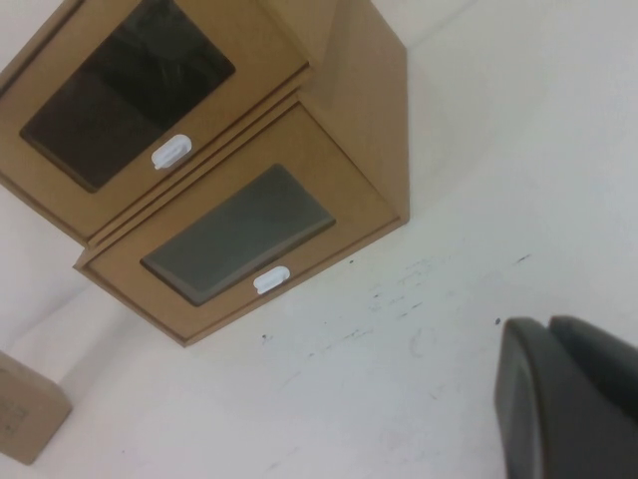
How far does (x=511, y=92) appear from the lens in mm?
519

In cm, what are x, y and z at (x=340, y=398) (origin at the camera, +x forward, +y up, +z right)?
(41.4, -10.5, 2.0)

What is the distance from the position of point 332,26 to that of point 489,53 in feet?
0.543

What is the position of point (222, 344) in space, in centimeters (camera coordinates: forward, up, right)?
(59.3, -9.7, -8.7)

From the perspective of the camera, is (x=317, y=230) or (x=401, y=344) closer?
(x=401, y=344)

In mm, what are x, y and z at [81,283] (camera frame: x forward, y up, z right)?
(1167, -72, -443)

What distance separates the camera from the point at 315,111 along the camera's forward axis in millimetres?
442

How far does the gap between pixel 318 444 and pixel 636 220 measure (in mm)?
236

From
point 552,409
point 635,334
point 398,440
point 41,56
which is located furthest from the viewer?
point 41,56

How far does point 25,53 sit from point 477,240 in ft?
1.136

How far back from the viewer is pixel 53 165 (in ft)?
1.646

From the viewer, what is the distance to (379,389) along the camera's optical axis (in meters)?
0.393

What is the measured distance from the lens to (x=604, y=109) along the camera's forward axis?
0.419 metres

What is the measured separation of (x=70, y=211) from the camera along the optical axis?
533mm

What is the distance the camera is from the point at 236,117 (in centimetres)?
45.2

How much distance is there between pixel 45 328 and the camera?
47.00 inches

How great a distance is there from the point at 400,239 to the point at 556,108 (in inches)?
6.05

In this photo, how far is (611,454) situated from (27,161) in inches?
20.32

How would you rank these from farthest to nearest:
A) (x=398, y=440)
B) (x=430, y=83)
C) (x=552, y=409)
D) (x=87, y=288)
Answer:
(x=87, y=288) → (x=430, y=83) → (x=398, y=440) → (x=552, y=409)

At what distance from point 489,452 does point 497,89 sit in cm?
34.7

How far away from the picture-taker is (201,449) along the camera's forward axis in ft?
1.626

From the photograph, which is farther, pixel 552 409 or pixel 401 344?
pixel 401 344

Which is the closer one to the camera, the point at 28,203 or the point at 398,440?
the point at 398,440
